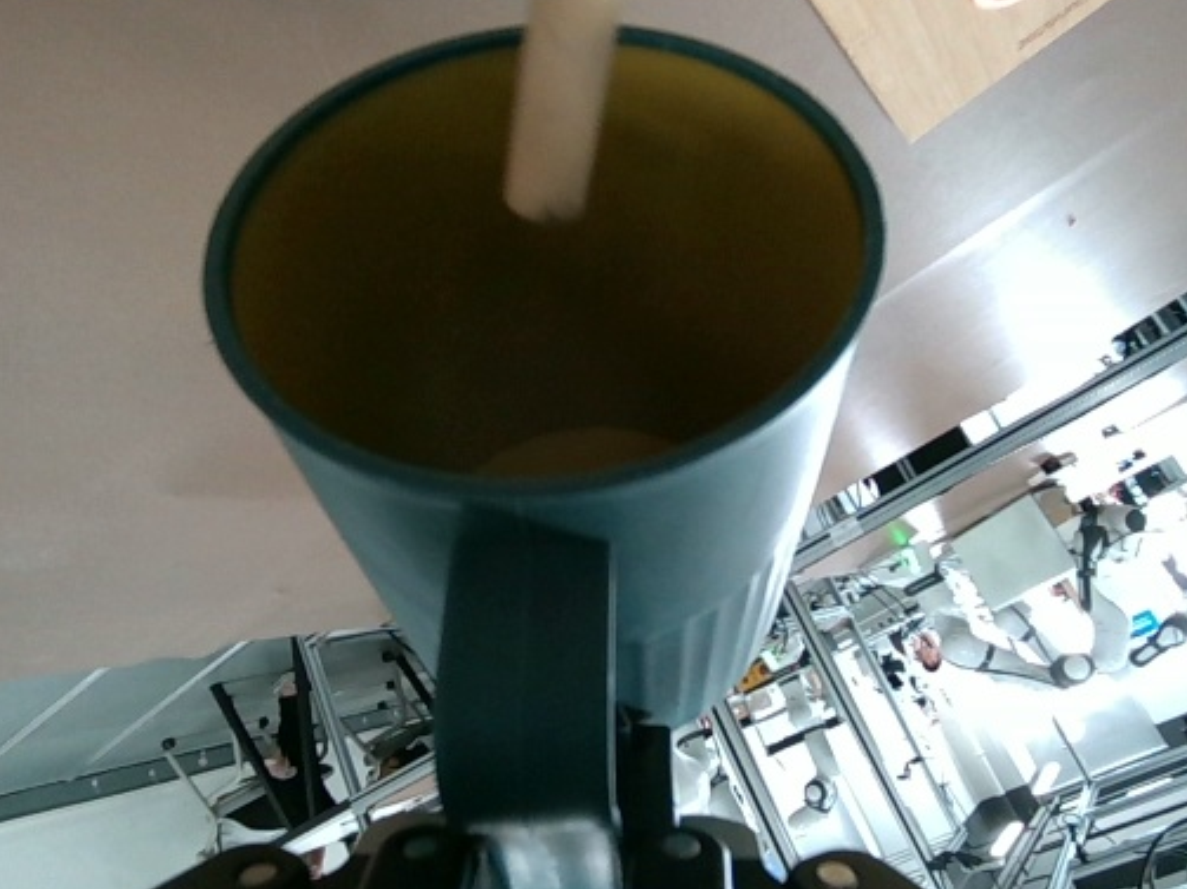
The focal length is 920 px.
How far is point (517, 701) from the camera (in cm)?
9.1
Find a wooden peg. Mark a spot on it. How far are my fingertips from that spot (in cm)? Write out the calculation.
Where the fingertips would meet: pixel (573, 810), depth ~ 16.4 cm
Wooden peg: pixel (574, 31), depth ~ 11.4 cm
Forward = object depth - fingertip depth = 11.4 - 16.4 = -5.0 cm
Right of the fingertips ~ 0.3 cm
Down from the fingertips ~ -11.7 cm
Straight-line distance = sqrt(forward**2 + right**2 + down**2) = sqrt((-5.0)**2 + 0.3**2 + (-11.7)**2) = 12.7 cm
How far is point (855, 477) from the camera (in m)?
1.643
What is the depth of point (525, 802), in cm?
9.1
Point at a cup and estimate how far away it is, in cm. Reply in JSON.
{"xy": [576, 527], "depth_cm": 9.3}
